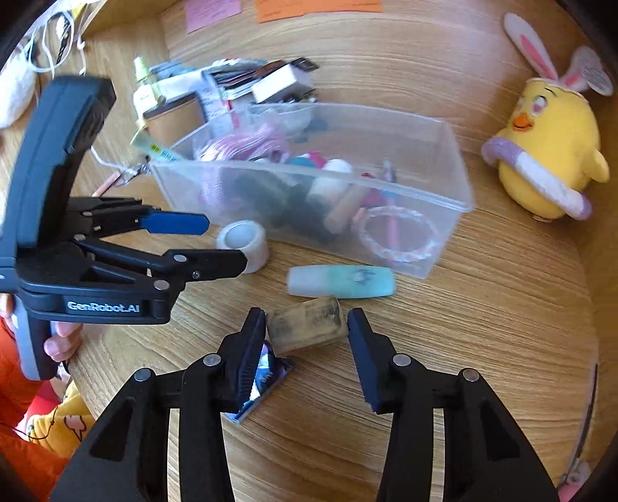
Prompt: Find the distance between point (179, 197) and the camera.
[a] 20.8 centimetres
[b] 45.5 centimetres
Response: a

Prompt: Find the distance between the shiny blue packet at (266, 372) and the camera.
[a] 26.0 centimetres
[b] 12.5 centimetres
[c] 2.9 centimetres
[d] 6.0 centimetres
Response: b

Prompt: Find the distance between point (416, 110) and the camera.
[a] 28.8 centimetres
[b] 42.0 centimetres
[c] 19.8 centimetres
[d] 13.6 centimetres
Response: a

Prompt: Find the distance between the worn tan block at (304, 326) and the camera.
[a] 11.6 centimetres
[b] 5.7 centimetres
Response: a

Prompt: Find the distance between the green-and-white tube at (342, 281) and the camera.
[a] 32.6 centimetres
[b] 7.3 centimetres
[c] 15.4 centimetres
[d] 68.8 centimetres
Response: c

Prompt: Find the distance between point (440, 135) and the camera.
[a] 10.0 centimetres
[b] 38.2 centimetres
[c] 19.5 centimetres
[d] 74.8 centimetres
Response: c

